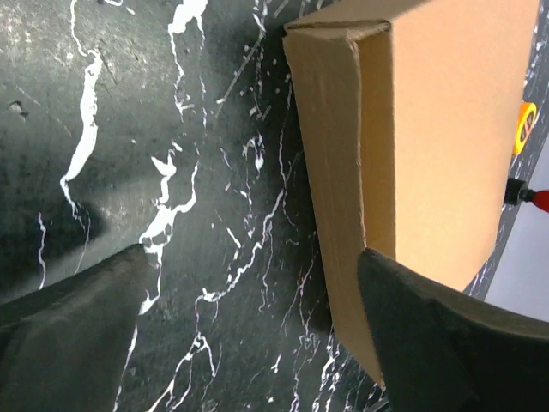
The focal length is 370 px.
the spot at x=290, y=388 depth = 30.8 cm
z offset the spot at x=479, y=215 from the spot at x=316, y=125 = 10.7 cm
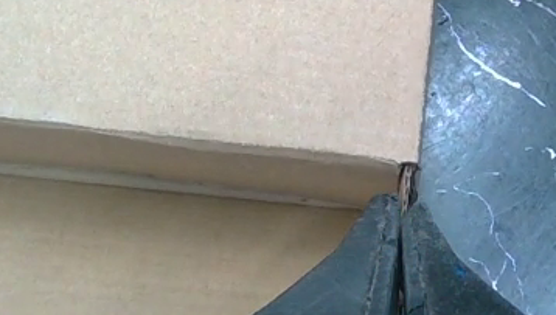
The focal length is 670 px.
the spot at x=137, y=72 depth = 15.6 cm
